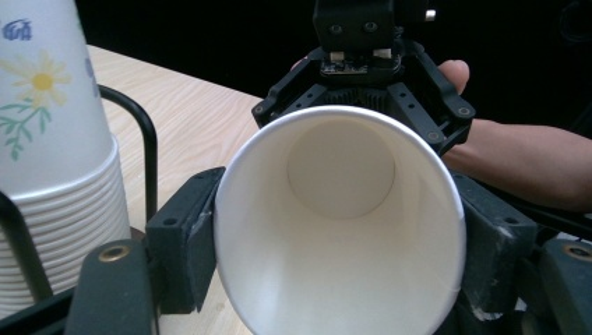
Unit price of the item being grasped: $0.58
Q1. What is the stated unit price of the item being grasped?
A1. The stated unit price is $0.58.

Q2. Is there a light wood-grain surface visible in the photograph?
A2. Yes, a light wood-grain surface is visible.

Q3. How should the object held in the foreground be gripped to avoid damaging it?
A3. It should be gripped gently on its sides so that its thin wall is not crushed.

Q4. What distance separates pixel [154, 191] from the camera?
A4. 17.5 cm, roughly.

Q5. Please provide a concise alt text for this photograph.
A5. A robotic gripper holds an empty white cup beside a stack of floral-patterned cups.

